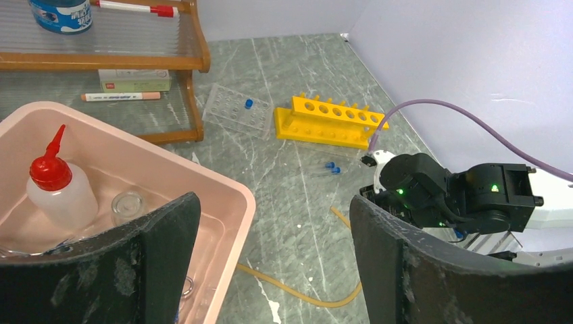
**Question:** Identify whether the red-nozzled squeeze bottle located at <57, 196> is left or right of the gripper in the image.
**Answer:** Left, that's it.

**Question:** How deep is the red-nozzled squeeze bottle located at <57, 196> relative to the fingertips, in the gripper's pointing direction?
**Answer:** About 9.4cm.

